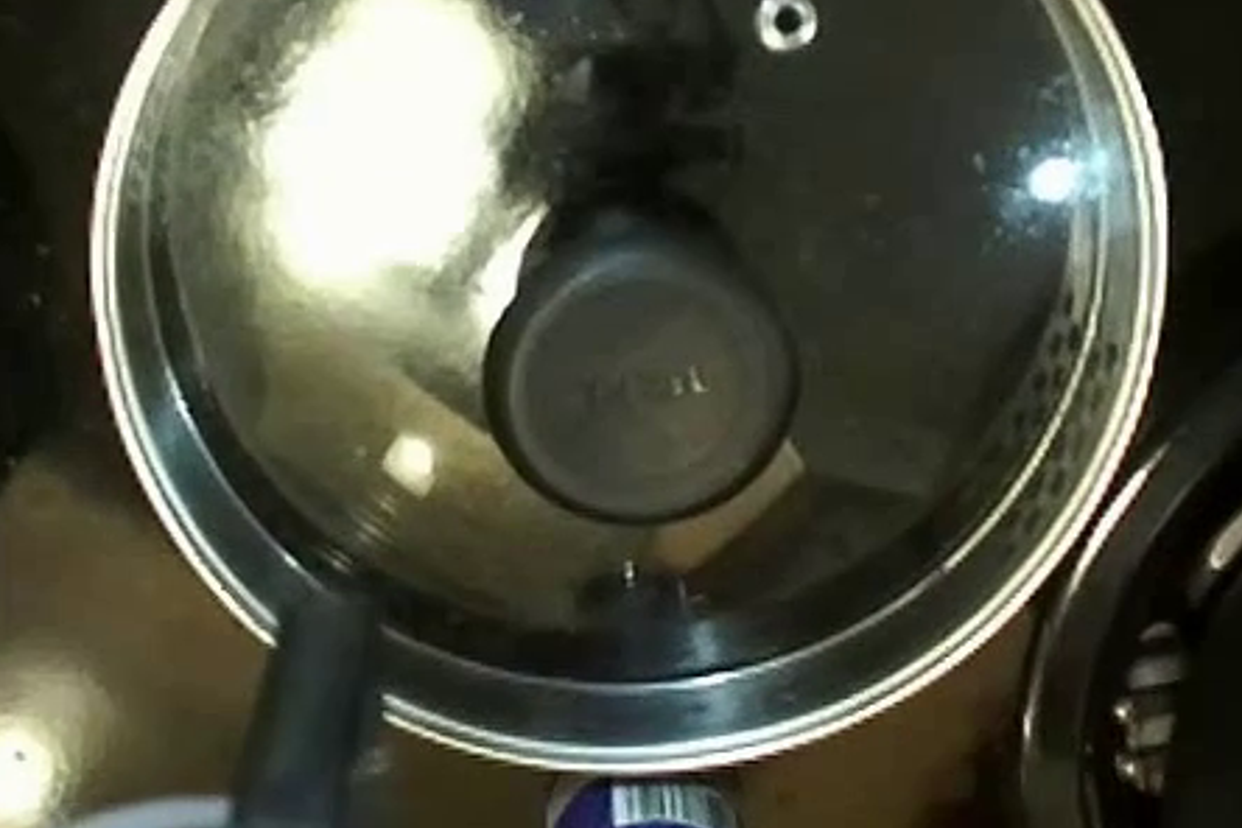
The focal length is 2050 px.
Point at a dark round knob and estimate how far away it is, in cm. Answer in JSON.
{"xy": [633, 376], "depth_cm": 33.9}
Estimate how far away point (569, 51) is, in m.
0.400
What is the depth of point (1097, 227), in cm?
40.4
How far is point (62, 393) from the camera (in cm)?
43.6
